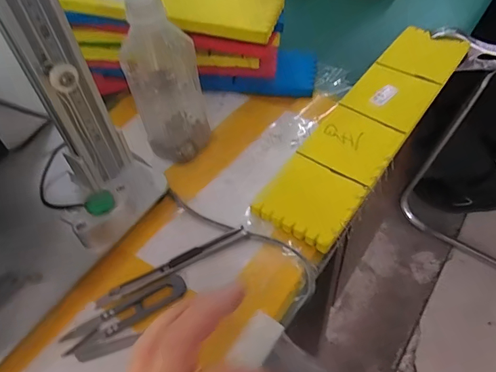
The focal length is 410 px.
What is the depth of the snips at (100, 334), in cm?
32.3
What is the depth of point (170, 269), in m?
0.339
